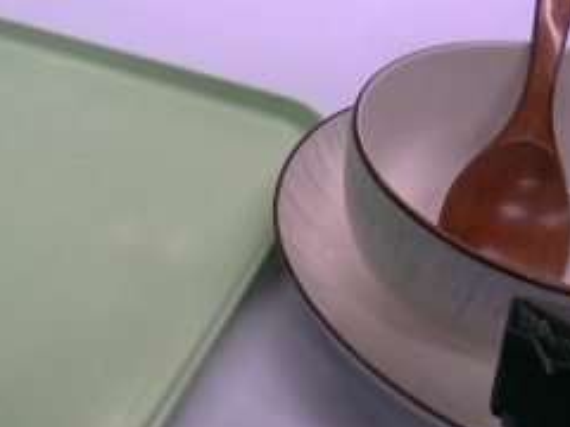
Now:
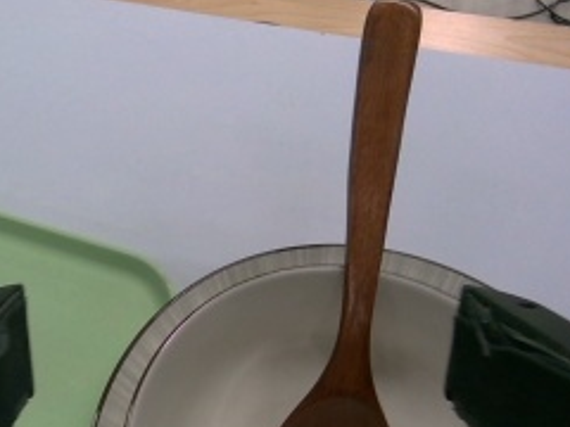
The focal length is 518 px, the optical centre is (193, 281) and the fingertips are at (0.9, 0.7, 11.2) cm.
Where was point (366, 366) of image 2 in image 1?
[553, 117]
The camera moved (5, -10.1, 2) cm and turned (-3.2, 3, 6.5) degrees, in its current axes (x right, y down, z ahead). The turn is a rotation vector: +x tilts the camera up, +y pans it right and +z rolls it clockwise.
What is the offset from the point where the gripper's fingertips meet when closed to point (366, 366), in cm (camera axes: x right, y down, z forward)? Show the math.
Same point in image 1: (553, 117)
Lens distortion: small
With the camera's turn undone = (553, 117) rotated by (3.2, -3, -6.5) degrees = (499, 53)
Disparity in y = 53 − 366 = -313 px
Pixels from centre = 53 − 281 = -228 px
Depth = (focal length × move down − pixels from centre × move ahead) / disparity = (518 × (-10.1) − (-228) × 2) / (-313) = (-5231.8 − (-456)) / (-313) = -4775.8 / (-313) = 15.3 cm
Right of the camera = (x − centre x) × depth / focal length = (366 − 193) × 15.3 / 518 = 5.1 cm
Down from the camera = (y − centre y) × depth / focal length = (366 − 281) × 15.3 / 518 = 2.5 cm
From the fingertips = (right, down, depth) − fingertips = (5.1, 2.5, 15.3) − (0.9, 0.7, 11.2) = (4.2, 1.8, 4.1) cm
Is that point where the fingertips would close? no
